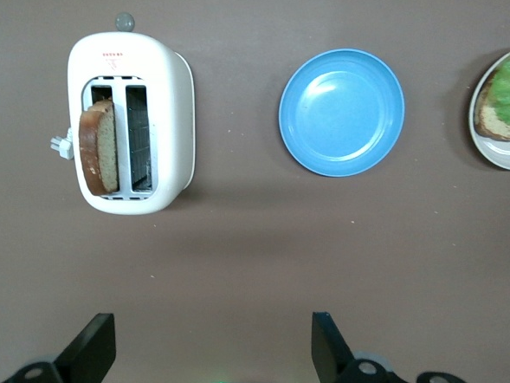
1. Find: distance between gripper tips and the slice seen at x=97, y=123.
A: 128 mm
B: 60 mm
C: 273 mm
C
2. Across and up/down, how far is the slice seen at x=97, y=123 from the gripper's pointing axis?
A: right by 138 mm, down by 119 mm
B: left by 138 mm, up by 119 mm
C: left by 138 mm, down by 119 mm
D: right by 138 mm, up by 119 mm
B
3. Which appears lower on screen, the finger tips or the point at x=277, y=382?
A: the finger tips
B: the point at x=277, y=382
B
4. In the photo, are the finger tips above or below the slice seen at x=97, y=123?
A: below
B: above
A
